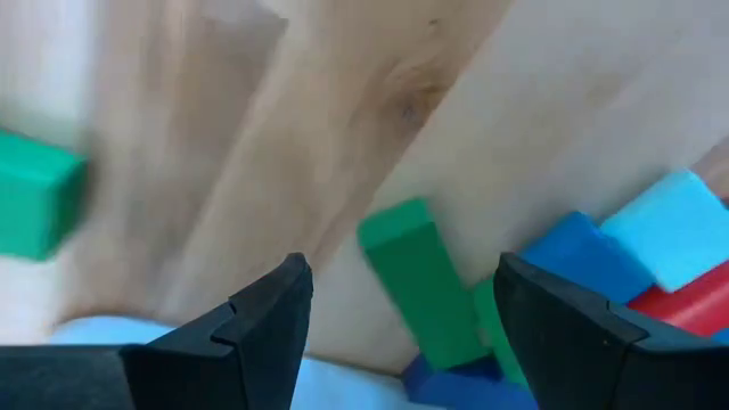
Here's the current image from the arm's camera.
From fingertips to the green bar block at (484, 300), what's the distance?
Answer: roughly 1.6 inches
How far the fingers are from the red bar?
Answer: Roughly 3.9 inches.
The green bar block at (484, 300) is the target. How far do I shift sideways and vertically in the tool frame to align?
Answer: 1.2 inches right, then 0.8 inches down.
